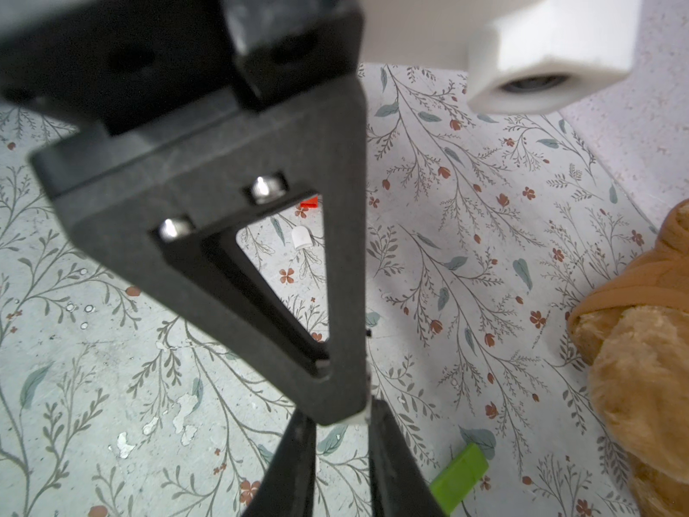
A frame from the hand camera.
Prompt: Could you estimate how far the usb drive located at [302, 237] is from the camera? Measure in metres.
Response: 0.269 m

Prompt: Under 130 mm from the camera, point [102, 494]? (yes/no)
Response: No

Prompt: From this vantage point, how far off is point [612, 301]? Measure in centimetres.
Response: 24.7 cm

